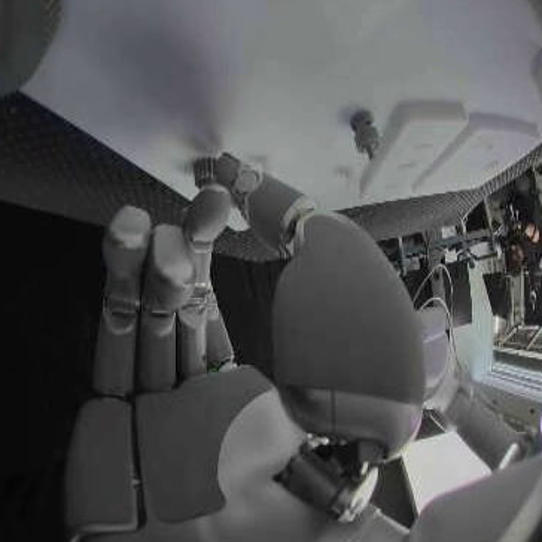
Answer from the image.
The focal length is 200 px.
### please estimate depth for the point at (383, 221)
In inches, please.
The depth is 15 inches.

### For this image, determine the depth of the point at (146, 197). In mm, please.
153 millimetres, roughly.

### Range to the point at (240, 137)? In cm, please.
Somewhere near 10 centimetres.

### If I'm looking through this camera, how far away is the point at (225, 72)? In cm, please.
The point at (225, 72) sits about 6 centimetres away.

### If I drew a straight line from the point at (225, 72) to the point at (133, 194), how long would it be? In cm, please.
Close to 13 centimetres.

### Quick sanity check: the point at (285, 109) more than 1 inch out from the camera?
Yep.

